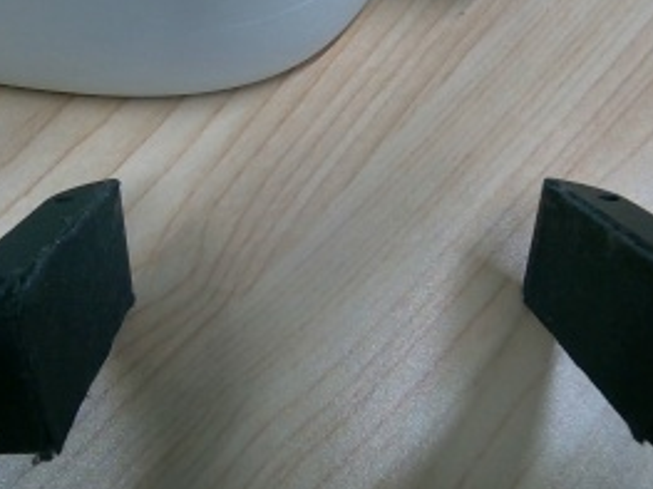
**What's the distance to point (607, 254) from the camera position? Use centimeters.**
Maybe 7.7cm.

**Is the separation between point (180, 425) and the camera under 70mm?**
No

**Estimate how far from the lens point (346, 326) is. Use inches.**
Somewhere near 4.0in.

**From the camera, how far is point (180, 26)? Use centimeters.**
It's roughly 9.7cm from the lens.

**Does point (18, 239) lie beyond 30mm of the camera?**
Yes

